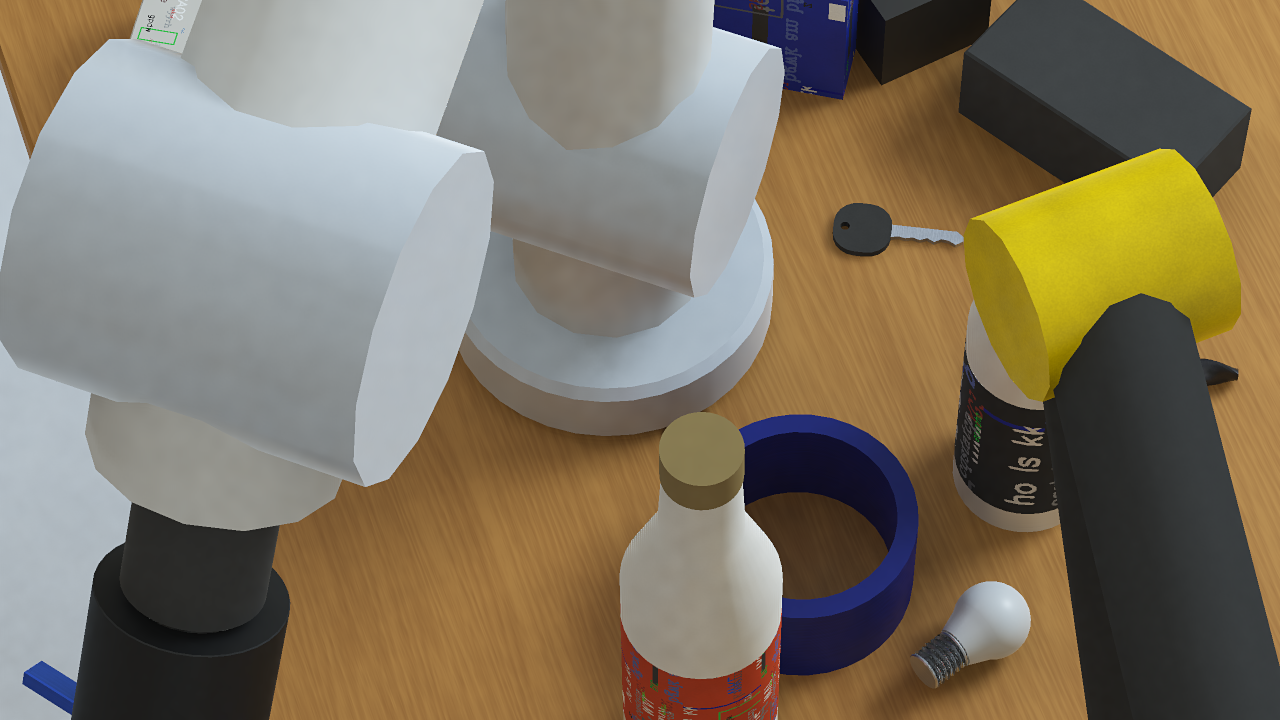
What's the camera's distance to the bulb at (975,632)?
1: 1.11 meters
2: 1.70 meters
3: 2.58 meters

2

What's the camera's distance to the block at (1095,95)?
1: 0.65 meters
2: 1.09 meters
3: 1.81 meters

3

What's the camera's distance to the bottle at (701,588)?
1: 2.30 meters
2: 1.55 meters
3: 3.42 meters
4: 1.04 meters

2

What's the camera's distance to the key at (879,231)?
1: 3.25 meters
2: 1.82 meters

2

What's the camera's distance to the surface at (222,331)?
1: 1.22 meters
2: 1.93 meters
3: 0.77 meters

1

What's the camera's distance to the surface at (22,307)?
1: 2.59 meters
2: 1.24 meters

2

